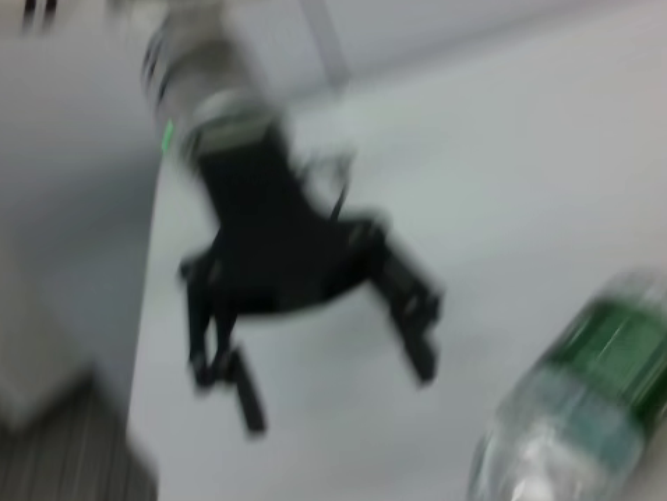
lens-to-spot at pixel (345, 182) distance:
661 mm
estimated depth of the spot at pixel (56, 256):
904 mm
closer to camera (the spot at pixel (289, 261) vs the spot at pixel (542, 314)):
The spot at pixel (289, 261)
lens-to-spot at pixel (469, 38) distance:
819 mm
